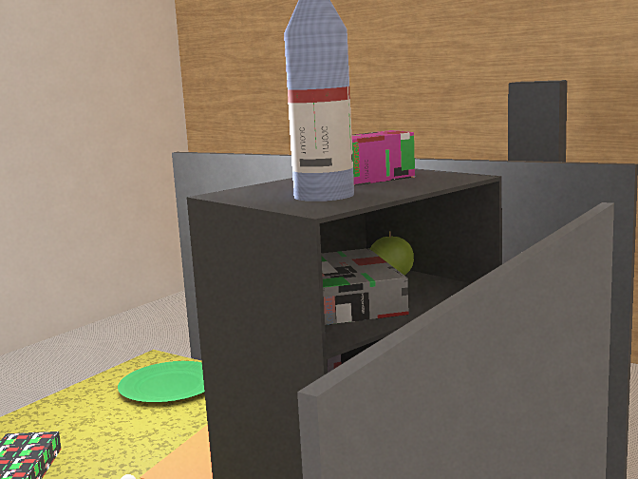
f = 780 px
proximity winner the plate at (163, 382) vs the box at (383, 156):
box
direct distance the box at (383, 156)–the plate at (163, 382) (feet):
3.1
the point at (298, 388) observed depth (feet):
3.5
the point at (398, 223) distance from viewpoint (feet):
4.6
